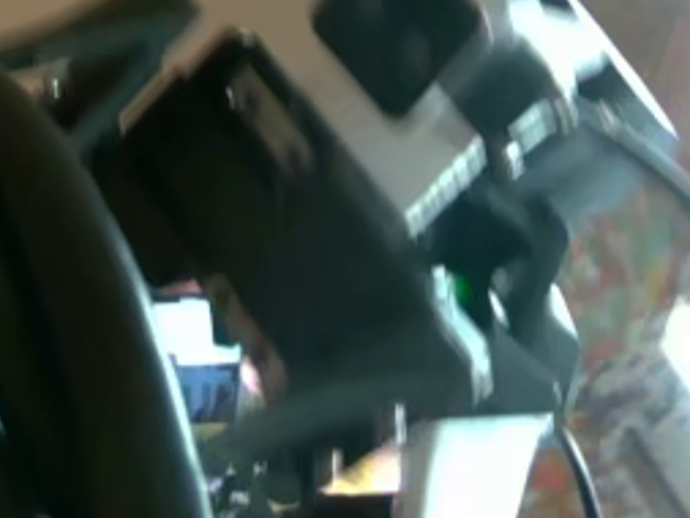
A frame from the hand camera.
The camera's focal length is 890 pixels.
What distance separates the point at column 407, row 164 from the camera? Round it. 9 inches
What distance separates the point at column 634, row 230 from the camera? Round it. 111 inches
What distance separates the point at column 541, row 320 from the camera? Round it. 13 inches
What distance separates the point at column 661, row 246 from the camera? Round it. 112 inches
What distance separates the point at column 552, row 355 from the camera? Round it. 14 inches
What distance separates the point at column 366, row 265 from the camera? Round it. 9 inches
